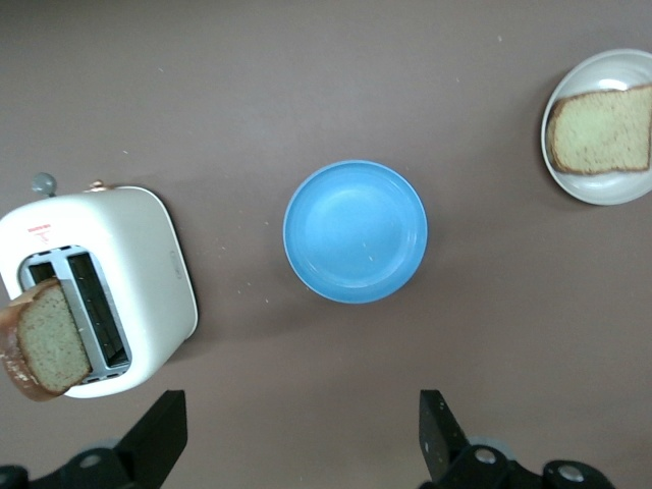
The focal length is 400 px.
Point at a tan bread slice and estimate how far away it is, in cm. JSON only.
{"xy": [598, 129], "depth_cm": 53.4}
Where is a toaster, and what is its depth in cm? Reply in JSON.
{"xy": [105, 239], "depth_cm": 40.4}
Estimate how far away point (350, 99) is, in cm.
53.5
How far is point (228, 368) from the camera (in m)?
0.604
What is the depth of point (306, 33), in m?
0.518
